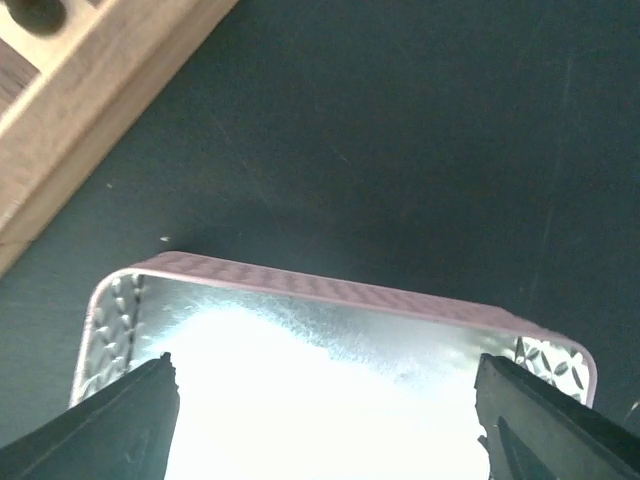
- How far away does the spot at (526, 72) sit from the point where this was shot?
- Approximately 17.5 centimeters
- How far is the spot at (98, 438) from the spot at (317, 212)?
- Approximately 12.2 centimeters
- 5 centimeters: is the spot at (494, 394) farther than that from the camera?
- Yes
- Which is farther from the spot the photo was taken from, the spot at (551, 273) or the spot at (98, 438)?
- The spot at (551, 273)
